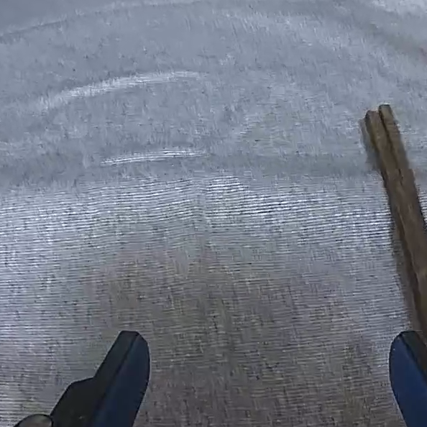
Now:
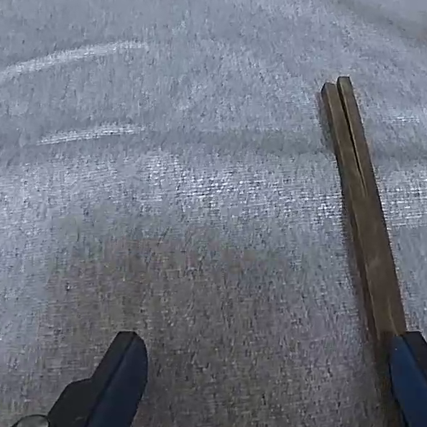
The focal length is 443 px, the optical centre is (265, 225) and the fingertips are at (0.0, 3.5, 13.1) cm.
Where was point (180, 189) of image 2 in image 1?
[243, 207]
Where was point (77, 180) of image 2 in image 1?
[145, 198]
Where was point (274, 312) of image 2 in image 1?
[335, 317]
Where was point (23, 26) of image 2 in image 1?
[72, 54]
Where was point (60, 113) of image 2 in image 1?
[120, 136]
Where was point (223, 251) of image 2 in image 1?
[286, 263]
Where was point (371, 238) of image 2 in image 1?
[419, 251]
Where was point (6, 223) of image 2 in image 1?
[75, 237]
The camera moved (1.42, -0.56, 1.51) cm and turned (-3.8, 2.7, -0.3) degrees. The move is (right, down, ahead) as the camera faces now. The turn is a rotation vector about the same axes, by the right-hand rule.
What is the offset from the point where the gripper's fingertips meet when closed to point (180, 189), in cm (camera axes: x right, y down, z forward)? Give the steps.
Same point in image 1: (243, 207)
Lens distortion: small
Without the rotation = (243, 207) rotated by (3.8, -2.7, 0.3) degrees = (222, 177)
Shift in x = 222 - 180 = 42 px
Pixels from centre = 222 - 265 = -43 px
Depth = (focal length × move right - pixels from centre × move ahead) / shift = (443 × 1.42 - (-43) × 1.51) / 42 = (629.06 - (-64.93)) / 42 = 693.99 / 42 = 16.5 cm
Right of the camera = (x - centre x) × depth / focal length = (180 - 265) × 16.5 / 443 = -3.2 cm
Down from the camera = (y - centre y) × depth / focal length = (189 - 225) × 16.5 / 443 = -1.3 cm
From the fingertips = (right, down, depth) - fingertips = (-3.2, -1.3, 16.5) - (0.0, 3.5, 13.1) = (-3.2, -4.8, 3.4) cm
Between the fingers? no
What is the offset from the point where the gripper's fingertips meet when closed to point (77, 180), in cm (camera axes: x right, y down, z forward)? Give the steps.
Same point in image 1: (145, 198)
Lens distortion: too large to triangulate
Estimated depth ≈ 16.2 cm
Right of the camera ≈ -7.4 cm
Down from the camera ≈ -1.8 cm
From the fingertips = (right, down, depth) - fingertips = (-7.4, -1.8, 16.2) - (0.0, 3.5, 13.1) = (-7.4, -5.3, 3.1) cm
Between the fingers? no
